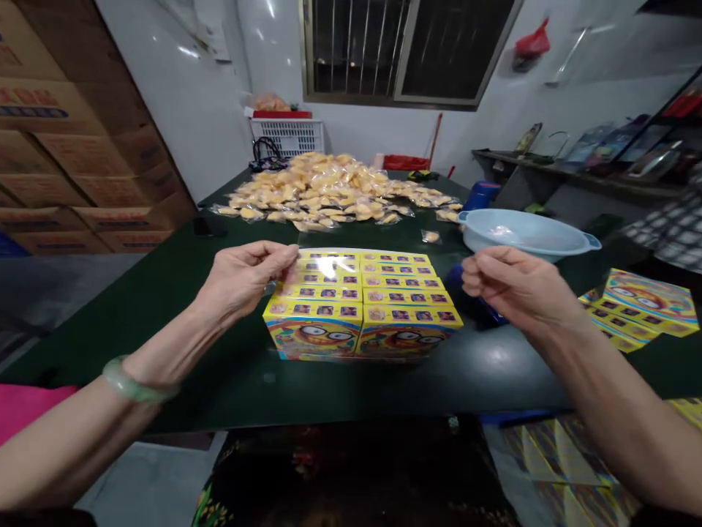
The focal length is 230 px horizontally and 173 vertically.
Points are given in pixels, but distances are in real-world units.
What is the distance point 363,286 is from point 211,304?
0.527ft

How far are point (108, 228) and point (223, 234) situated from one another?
1.53 metres

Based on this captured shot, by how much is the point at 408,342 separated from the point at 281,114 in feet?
5.48

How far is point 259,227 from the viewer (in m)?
0.72

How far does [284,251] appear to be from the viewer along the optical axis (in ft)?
0.75

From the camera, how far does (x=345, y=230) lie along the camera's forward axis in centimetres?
74.6

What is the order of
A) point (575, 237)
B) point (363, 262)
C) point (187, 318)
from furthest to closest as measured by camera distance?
point (575, 237)
point (363, 262)
point (187, 318)

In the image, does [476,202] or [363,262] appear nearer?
[363,262]

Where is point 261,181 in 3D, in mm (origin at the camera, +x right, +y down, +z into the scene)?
(-361, -442, 914)

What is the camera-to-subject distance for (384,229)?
78.4 centimetres

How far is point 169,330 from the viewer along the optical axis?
0.19 metres

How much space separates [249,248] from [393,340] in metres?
0.21

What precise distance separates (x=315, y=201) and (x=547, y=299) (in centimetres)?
79.0

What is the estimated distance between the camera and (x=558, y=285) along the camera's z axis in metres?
0.20

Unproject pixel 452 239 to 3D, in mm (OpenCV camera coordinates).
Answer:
(390, -123, 897)

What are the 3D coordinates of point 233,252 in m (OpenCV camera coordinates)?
(-0.113, -0.014, 0.218)

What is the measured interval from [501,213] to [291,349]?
2.611ft

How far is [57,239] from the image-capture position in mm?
1522

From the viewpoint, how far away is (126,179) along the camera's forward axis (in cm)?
122.0

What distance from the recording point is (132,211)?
1380 millimetres

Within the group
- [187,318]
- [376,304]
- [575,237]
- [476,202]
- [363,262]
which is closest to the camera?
[187,318]
